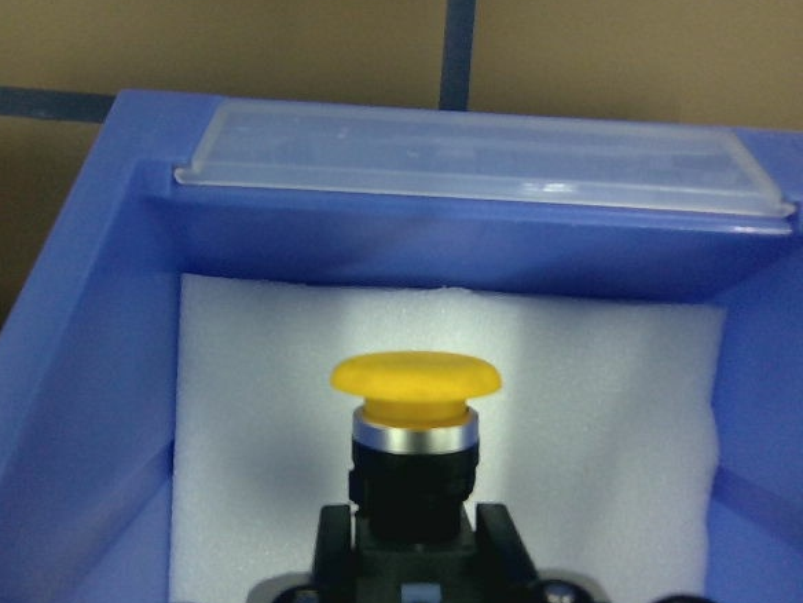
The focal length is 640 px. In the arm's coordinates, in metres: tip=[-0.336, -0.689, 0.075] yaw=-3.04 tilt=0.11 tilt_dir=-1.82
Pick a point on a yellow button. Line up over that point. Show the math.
Yellow button: at (413, 388)
Spot straight below the gripper: (412, 543)
Offset right in the image ≈ -0.001 m
Offset up in the image ≈ 0.040 m
Image right, in the arm's axes = (cos(yaw), sin(yaw)) = (cos(-3.04), sin(-3.04)) = (-0.995, -0.101)
Image up, in the arm's axes = (-sin(yaw), cos(yaw)) = (0.101, -0.995)
Move = offset right · image right + offset up · image up = -0.001 · (-0.995, -0.101) + 0.040 · (0.101, -0.995) = (0.005, -0.040) m
New position = tip + move = (-0.336, -0.689) + (0.005, -0.040) = (-0.331, -0.729) m
Distance to move = √(0.005² + (-0.040)²) = 0.040 m
Lined up to begin with (within 0.02 m)? 0.040 ≥ 0.02, so no
